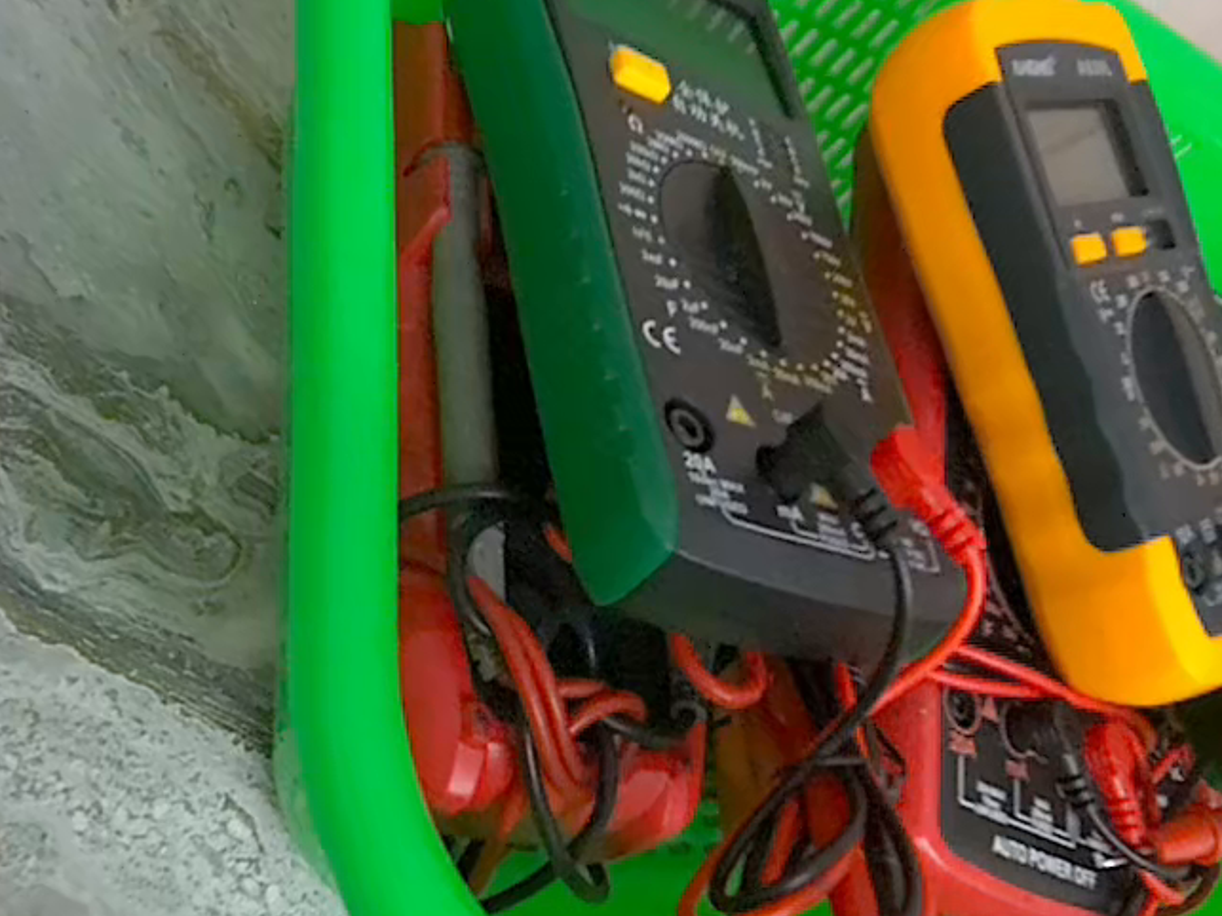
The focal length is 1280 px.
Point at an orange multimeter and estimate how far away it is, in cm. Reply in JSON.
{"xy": [1110, 375], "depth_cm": 25.2}
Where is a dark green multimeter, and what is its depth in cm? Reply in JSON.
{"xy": [668, 202], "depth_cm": 23.7}
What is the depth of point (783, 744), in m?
0.248
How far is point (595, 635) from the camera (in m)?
0.239
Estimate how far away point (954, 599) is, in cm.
21.7
